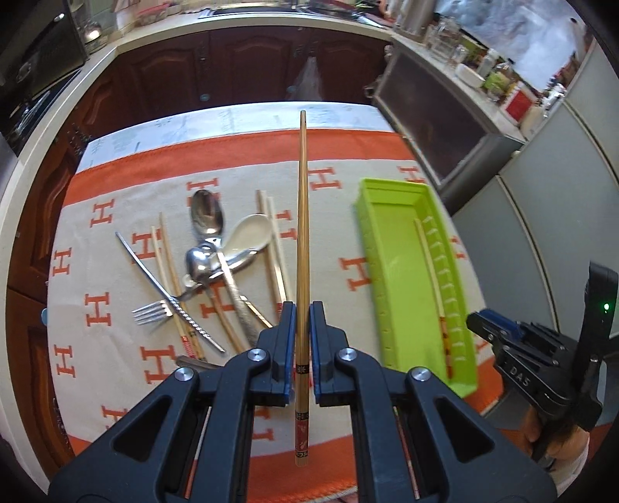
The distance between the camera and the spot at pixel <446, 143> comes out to 640 mm.
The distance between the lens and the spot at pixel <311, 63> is 746 mm.
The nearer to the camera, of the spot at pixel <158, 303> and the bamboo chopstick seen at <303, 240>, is the bamboo chopstick seen at <303, 240>.
